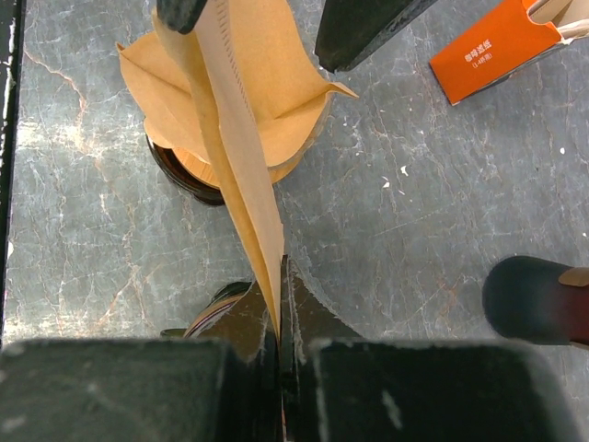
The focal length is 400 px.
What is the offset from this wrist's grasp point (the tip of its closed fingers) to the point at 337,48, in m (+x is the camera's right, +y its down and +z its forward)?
(0.016, -0.060, -0.050)

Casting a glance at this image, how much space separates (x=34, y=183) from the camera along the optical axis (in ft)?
1.047

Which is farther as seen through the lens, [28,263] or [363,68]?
[363,68]

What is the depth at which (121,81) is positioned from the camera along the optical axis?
0.343 meters

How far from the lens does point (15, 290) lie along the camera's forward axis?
12.19 inches

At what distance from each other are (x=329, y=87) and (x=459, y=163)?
268 millimetres

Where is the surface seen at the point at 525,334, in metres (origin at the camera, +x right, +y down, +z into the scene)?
(0.221, 0.109, 0.382)

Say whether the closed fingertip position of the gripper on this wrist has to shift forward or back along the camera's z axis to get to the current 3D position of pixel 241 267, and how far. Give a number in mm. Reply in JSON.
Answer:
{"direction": "forward", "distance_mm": 207}

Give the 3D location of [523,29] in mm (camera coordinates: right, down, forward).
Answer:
(177, -148, 310)

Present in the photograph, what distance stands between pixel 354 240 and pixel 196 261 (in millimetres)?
150

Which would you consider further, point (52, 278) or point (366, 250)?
point (366, 250)

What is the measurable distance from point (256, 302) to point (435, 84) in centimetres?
39.4

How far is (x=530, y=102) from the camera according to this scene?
45.0 centimetres

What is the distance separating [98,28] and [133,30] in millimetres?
29

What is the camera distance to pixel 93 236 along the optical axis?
32.7 cm

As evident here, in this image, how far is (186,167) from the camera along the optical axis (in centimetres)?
26.0

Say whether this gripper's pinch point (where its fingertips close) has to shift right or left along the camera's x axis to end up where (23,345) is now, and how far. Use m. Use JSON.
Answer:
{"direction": "left", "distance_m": 0.018}

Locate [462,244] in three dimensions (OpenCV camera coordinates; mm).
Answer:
(173, 24, 414)

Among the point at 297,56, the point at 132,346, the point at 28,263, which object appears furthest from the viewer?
the point at 28,263

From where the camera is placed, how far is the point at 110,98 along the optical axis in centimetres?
33.9

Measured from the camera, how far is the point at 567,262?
1.461 feet

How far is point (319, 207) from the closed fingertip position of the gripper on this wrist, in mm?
233

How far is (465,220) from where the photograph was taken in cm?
41.7

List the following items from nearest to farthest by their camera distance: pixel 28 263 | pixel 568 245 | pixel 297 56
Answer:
1. pixel 297 56
2. pixel 28 263
3. pixel 568 245

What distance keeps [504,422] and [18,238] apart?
0.370m

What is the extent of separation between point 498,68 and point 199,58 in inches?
13.54
